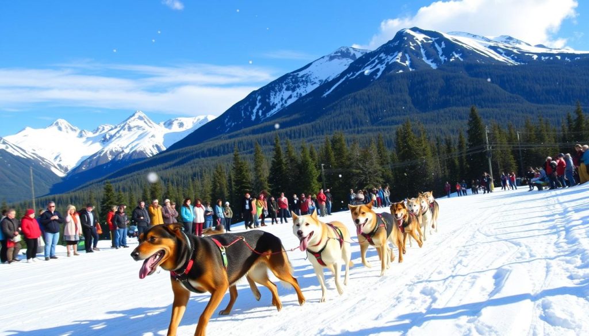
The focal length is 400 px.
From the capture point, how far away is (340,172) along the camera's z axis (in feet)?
214

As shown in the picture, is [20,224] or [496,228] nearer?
[496,228]

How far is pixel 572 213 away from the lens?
36.3 ft

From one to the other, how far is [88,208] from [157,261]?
12.9 meters

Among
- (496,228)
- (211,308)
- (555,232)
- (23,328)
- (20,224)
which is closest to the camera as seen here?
(211,308)

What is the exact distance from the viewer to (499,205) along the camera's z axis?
19062 millimetres

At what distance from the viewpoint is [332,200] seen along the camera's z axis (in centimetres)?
6328

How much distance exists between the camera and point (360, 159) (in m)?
63.0

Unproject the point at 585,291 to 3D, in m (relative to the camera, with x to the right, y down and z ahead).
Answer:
(3.20, 1.36, 4.40)

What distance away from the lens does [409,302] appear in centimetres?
504

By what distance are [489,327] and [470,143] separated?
67.2 m

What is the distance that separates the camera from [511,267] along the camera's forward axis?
19.7 feet

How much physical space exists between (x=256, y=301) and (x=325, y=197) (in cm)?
2102

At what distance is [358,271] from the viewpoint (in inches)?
294

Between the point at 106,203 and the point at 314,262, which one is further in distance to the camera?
the point at 106,203

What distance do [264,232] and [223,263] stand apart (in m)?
1.03

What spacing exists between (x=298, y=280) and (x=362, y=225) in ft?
5.00

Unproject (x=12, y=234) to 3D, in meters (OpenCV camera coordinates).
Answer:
(-9.11, 2.15, 12.91)

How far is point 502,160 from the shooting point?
6744 centimetres

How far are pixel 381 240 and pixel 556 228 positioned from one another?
484 centimetres

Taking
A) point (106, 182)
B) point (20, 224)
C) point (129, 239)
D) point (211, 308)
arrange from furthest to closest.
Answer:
1. point (106, 182)
2. point (129, 239)
3. point (20, 224)
4. point (211, 308)

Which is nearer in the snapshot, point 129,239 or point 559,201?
point 559,201

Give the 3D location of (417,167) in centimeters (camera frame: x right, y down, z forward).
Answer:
(2035, -9, 6600)
